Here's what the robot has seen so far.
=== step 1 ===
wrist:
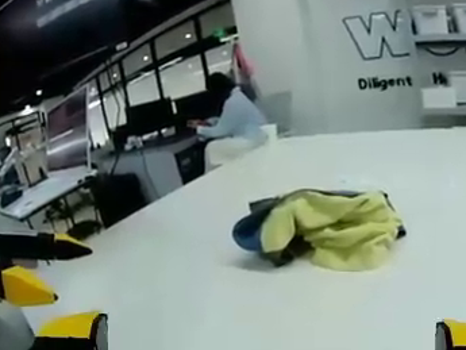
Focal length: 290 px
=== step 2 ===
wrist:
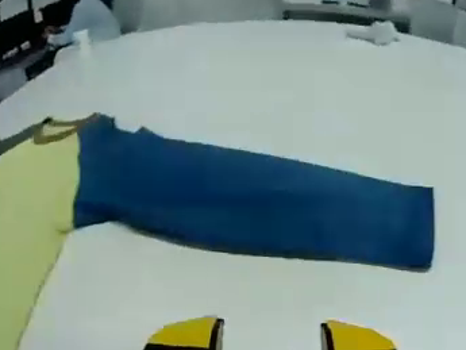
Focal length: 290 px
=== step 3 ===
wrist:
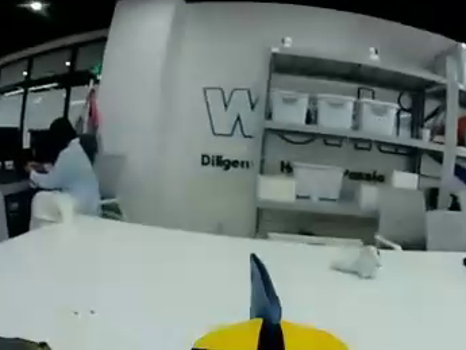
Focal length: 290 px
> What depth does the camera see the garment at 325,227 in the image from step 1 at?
roughly 0.34m
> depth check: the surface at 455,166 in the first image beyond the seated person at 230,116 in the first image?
no
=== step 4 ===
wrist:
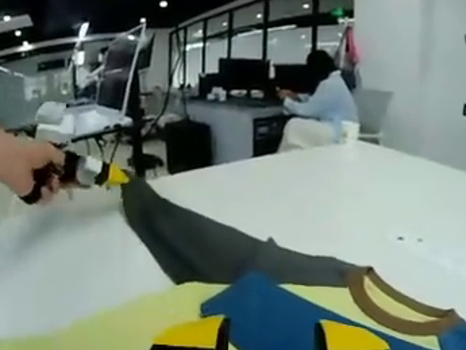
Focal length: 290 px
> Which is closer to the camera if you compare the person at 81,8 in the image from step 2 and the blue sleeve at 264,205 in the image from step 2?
the blue sleeve
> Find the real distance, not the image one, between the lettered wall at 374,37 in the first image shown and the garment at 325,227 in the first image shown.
roughly 2.62m
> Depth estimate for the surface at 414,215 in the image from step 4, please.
roughly 0.45m
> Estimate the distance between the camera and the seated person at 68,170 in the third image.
roughly 1.92m
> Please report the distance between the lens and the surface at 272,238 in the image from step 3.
roughly 1.13m
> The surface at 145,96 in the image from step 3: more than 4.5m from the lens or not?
no
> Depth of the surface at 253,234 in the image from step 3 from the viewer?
roughly 2.66m
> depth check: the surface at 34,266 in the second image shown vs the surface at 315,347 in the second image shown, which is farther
the surface at 34,266 in the second image shown
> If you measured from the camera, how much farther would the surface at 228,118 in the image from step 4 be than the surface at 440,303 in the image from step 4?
roughly 2.14m
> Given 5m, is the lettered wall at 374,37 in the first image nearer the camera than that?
yes
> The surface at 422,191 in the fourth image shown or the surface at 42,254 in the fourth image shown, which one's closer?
the surface at 42,254 in the fourth image shown
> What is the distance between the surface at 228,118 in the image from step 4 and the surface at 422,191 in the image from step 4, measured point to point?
roughly 1.95m
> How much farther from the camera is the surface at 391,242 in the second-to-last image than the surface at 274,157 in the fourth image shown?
0.88m
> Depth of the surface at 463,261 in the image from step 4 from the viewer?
roughly 0.30m
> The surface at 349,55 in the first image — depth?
roughly 2.42m
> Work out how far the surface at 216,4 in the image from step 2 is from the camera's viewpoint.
roughly 2.29m
